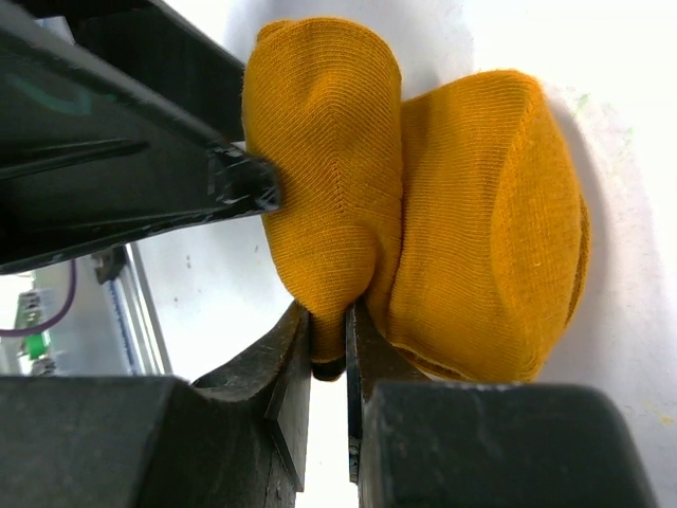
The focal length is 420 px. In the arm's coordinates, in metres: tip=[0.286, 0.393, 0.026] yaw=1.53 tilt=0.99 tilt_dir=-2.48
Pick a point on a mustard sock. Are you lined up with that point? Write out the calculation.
Mustard sock: pixel (488, 267)
Going straight down, the gripper lands at: (360, 295)
Offset right in the picture ≈ 0.060 m
Offset up in the picture ≈ 0.023 m
Picture right, in the arm's axes = (cos(yaw), sin(yaw)) = (cos(1.53), sin(1.53)) = (0.041, 0.999)
Picture up, in the arm's axes = (-sin(yaw), cos(yaw)) = (-0.999, 0.041)
Move = offset right × picture right + offset up × picture up = 0.060 × (0.041, 0.999) + 0.023 × (-0.999, 0.041) = (-0.021, 0.061) m
Target = tip + move = (0.286, 0.393) + (-0.021, 0.061) = (0.265, 0.454) m
Distance to move = √((-0.021)² + 0.061²) = 0.065 m
Lined up (within 0.02 m)? 0.065 ≥ 0.02, so no
